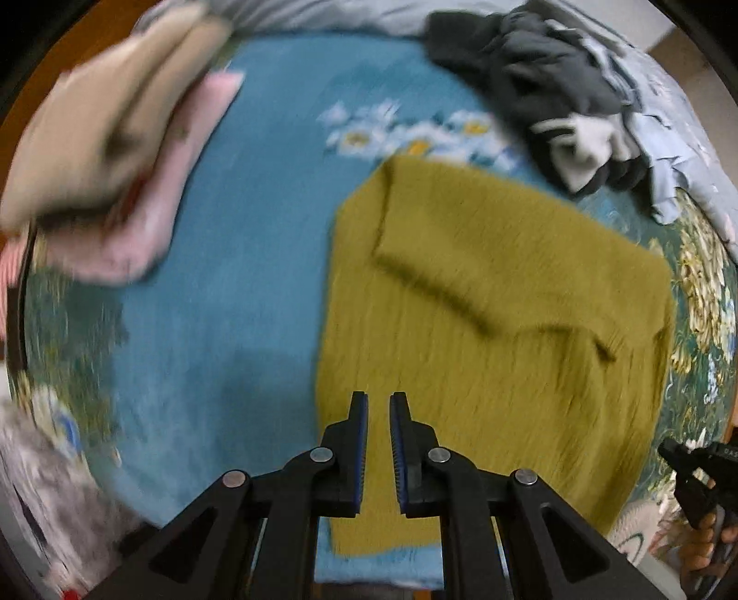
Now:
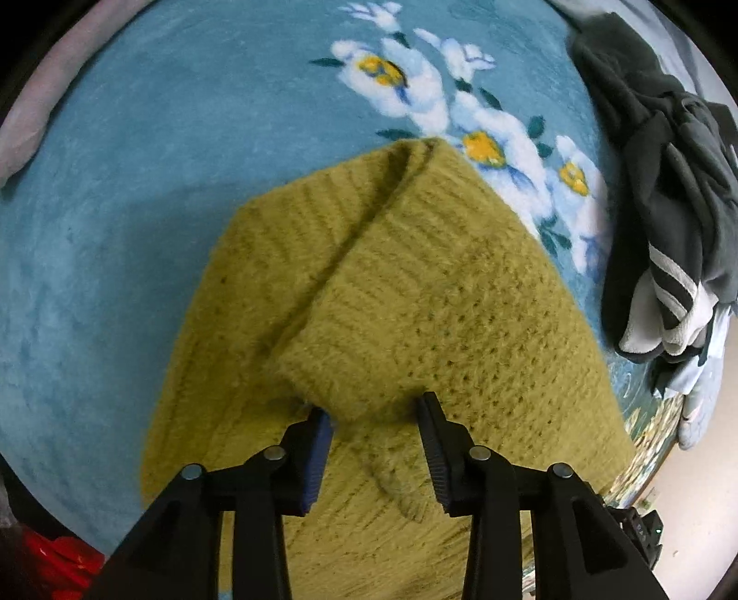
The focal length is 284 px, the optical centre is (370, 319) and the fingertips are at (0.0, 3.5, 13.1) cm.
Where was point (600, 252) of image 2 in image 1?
[520, 151]
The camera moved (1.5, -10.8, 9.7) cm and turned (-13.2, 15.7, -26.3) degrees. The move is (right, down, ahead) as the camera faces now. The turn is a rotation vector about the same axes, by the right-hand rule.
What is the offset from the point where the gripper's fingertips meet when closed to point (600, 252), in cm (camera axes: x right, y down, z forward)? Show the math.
Same point in image 1: (520, 151)
Lens distortion: too large to triangulate
Estimated depth ≈ 14.0 cm
Right of the camera ≈ 15.5 cm
Down from the camera ≈ -4.5 cm
Offset = (right, down, depth) - fingertips = (15.5, -4.5, 14.0) - (0.0, 3.5, 13.1) = (15.5, -8.0, 0.9) cm
Would the fingertips close on that exact spot? no
